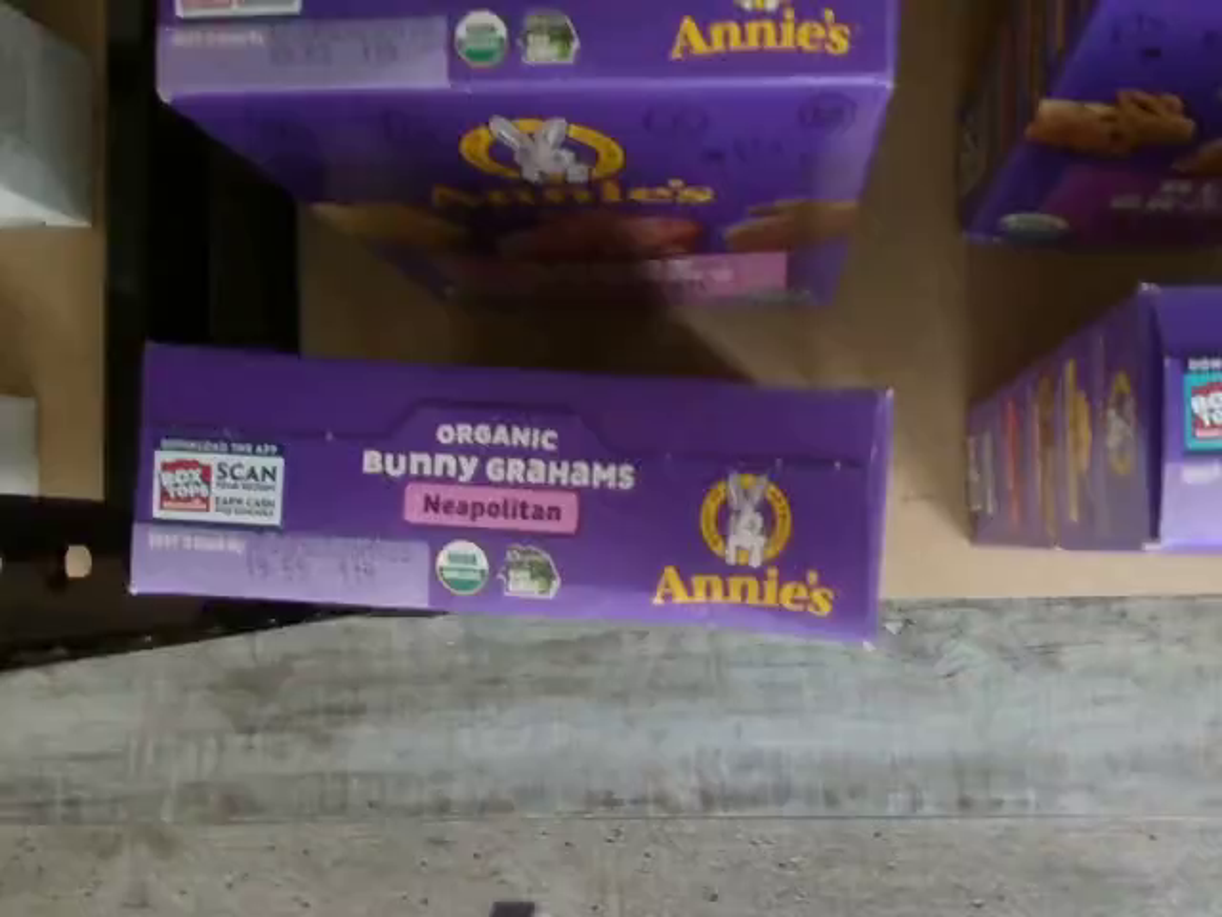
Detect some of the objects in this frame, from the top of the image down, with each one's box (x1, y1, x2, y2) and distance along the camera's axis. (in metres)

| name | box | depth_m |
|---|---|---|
| purple cracker box | [158, 0, 899, 298] | 0.237 |
| purple cracker box | [960, 0, 1222, 246] | 0.286 |
| white box | [0, 0, 94, 227] | 0.407 |
| purple cracker box | [968, 287, 1222, 552] | 0.217 |
| purple cracker box | [132, 346, 892, 640] | 0.210 |
| white box | [0, 395, 40, 497] | 0.423 |

